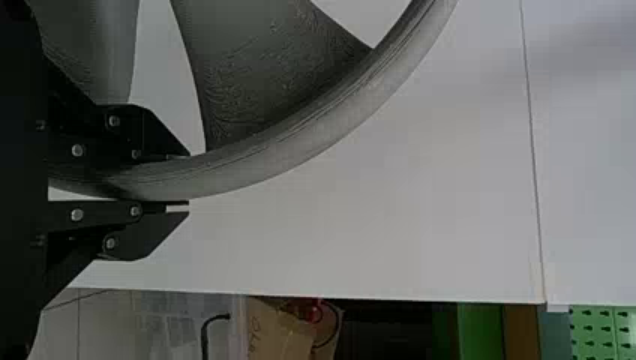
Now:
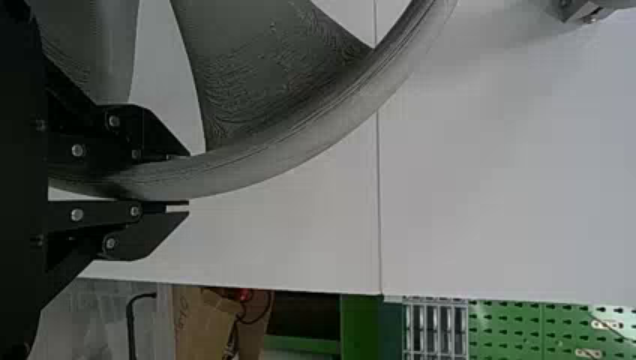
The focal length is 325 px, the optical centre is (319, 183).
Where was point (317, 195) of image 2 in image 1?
[468, 200]
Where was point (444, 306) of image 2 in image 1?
hidden
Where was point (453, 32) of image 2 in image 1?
[612, 33]
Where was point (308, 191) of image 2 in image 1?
[458, 196]
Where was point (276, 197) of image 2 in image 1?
[423, 203]
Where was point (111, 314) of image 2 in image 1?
[177, 336]
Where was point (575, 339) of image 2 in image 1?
out of view
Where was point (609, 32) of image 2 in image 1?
out of view
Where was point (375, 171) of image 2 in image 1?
[532, 174]
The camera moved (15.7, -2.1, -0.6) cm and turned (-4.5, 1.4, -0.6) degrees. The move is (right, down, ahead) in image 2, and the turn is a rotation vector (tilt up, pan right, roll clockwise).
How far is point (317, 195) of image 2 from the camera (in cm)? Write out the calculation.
Same point in image 1: (468, 200)
Lens distortion: small
Corrected for the turn = (468, 200) rotated by (4.5, -1.4, 0.6) degrees = (458, 176)
Parallax in x = 458 − 317 = 141 px
Pixels from centre = 458 − 319 = 139 px
Depth = (focal length × move right − pixels from centre × move ahead) / parallax = (325 × 15.7 − 139 × (-0.6)) / 141 = (5102.5 − (-83.4)) / 141 = 5185.9 / 141 = 36.8 cm
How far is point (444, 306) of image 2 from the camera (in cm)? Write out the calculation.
Same point in image 1: hidden, so can't triangulate
Depth by eye ≈ 101.8 cm
